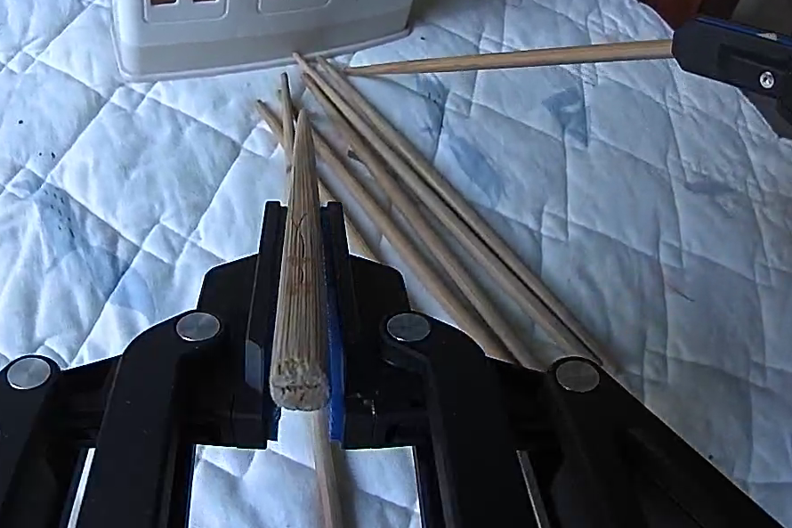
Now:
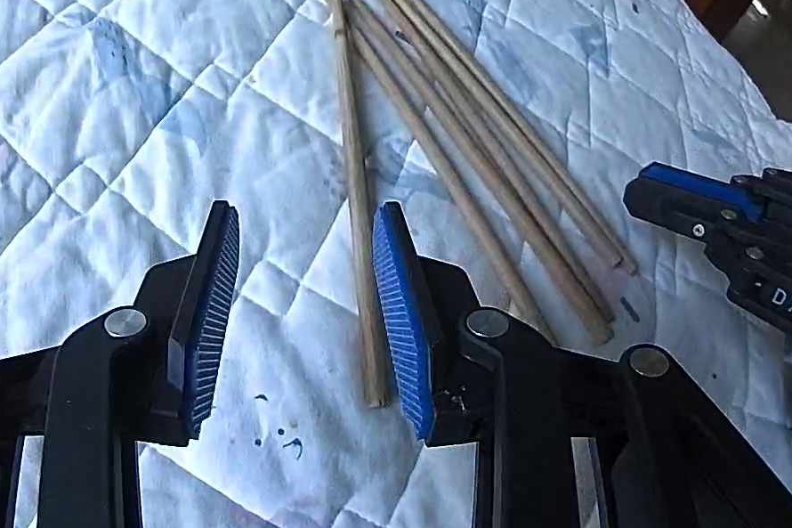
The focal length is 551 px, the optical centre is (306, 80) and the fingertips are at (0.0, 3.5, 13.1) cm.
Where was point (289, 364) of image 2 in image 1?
[248, 523]
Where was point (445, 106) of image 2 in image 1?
[401, 233]
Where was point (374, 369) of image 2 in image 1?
[331, 520]
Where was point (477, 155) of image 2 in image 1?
[438, 284]
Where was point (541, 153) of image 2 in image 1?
[510, 267]
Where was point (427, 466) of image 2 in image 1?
out of view
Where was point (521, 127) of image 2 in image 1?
[487, 240]
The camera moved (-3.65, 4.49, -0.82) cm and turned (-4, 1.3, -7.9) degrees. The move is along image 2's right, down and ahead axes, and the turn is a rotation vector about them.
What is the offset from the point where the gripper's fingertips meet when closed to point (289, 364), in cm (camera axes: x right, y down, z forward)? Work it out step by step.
Match in image 1: (248, 523)
Lens distortion: too large to triangulate
Depth ≈ 15.9 cm
Right of the camera ≈ -0.5 cm
Down from the camera ≈ 9.1 cm
Offset = (right, down, depth) - fingertips = (-0.5, 9.1, 15.9) - (0.0, 3.5, 13.1) = (-0.5, 5.6, 2.8) cm
Between the fingers? no
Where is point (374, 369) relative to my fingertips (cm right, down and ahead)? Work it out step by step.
Match in image 1: (331, 520)
Lens distortion: too large to triangulate
Depth ≈ 16.0 cm
Right of the camera ≈ 2.2 cm
Down from the camera ≈ 9.4 cm
Offset = (right, down, depth) - fingertips = (2.2, 9.4, 16.0) - (0.0, 3.5, 13.1) = (2.2, 5.9, 2.9) cm
Between the fingers? no
